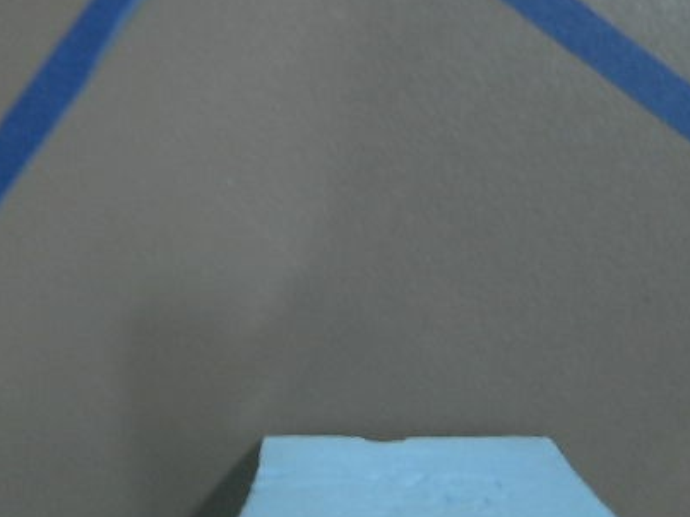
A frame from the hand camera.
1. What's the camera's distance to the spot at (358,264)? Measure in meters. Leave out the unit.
0.174
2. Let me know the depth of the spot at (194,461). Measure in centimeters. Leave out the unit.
17.5
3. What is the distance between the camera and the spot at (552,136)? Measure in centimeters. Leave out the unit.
17.3
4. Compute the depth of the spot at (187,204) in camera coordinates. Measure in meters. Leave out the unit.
0.173
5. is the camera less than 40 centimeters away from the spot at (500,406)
Yep
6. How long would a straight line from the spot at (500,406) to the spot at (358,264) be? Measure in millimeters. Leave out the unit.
45
